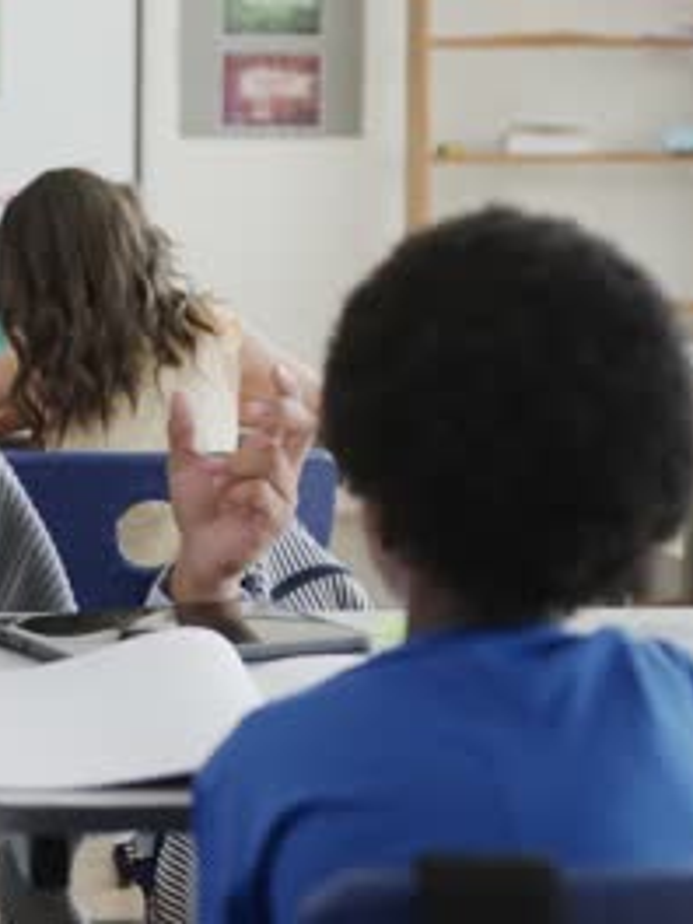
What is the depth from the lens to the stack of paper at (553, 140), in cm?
621.1
